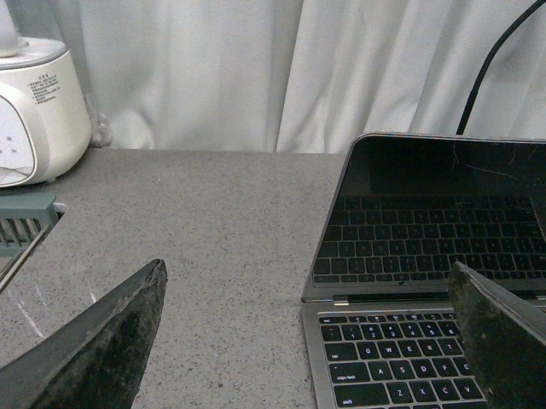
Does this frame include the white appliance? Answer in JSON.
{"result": true}
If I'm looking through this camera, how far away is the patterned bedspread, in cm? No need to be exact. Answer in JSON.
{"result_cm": null}
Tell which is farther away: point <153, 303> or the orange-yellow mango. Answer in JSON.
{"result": null}
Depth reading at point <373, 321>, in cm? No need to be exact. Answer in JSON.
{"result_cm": 34}
